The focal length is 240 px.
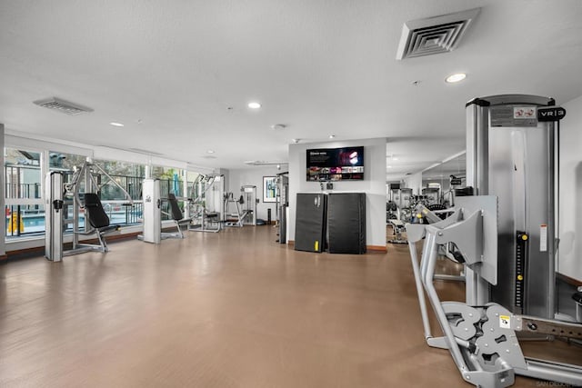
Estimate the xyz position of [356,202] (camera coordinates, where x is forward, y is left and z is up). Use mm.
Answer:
(5230, -1423, -179)

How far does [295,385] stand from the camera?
1.51 metres

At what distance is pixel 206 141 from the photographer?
5656 mm

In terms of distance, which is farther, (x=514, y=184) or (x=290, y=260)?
(x=290, y=260)

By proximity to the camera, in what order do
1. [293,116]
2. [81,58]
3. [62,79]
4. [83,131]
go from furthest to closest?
[83,131], [293,116], [62,79], [81,58]

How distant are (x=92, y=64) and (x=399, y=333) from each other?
3848mm

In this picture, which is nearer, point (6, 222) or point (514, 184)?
point (514, 184)

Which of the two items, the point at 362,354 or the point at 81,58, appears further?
the point at 81,58

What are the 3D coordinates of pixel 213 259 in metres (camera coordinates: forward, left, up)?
(4.59, 1.49, -1.26)

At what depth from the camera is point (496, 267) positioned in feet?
5.52

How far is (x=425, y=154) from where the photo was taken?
7340mm

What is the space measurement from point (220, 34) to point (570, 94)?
4282mm

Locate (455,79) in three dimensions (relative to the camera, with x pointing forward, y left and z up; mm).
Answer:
(2629, -1806, 1260)

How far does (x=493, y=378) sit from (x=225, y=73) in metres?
3.25

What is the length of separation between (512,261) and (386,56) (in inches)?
82.0

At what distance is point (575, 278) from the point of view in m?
3.15

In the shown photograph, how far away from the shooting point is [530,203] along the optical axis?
197cm

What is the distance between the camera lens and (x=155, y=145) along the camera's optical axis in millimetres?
6160

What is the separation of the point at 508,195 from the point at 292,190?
4.33 metres

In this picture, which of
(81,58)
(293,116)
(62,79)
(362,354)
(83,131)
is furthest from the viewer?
(83,131)

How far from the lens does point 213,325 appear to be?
7.24 feet

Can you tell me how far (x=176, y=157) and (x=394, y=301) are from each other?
7.88 metres

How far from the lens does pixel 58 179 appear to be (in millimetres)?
4656
